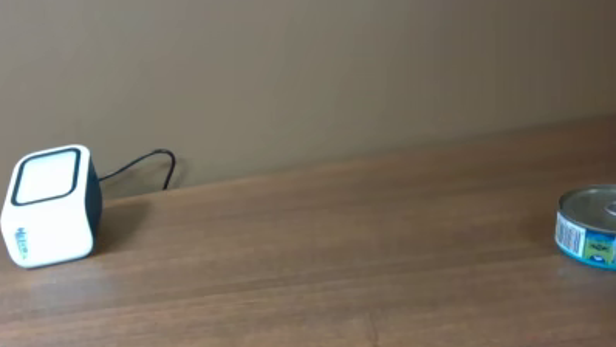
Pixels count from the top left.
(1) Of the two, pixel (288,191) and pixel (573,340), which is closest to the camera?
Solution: Pixel (573,340).
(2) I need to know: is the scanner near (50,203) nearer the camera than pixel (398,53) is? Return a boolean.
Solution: True
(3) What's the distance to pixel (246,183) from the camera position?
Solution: Around 0.609 meters.
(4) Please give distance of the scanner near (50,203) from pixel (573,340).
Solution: Around 0.459 meters.
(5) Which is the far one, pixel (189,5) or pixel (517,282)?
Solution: Pixel (189,5).
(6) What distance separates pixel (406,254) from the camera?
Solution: Around 0.440 meters.
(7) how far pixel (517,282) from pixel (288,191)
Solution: Around 0.265 meters.
